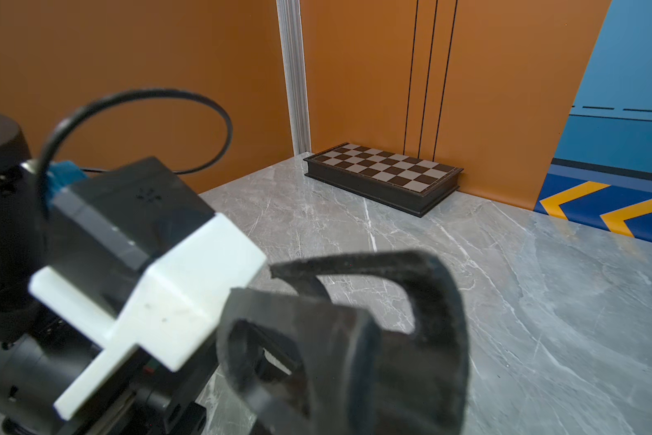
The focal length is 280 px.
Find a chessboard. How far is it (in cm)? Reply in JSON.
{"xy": [408, 182], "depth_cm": 52.1}
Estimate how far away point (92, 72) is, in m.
0.484
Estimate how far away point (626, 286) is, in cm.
33.5
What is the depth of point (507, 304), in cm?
32.6
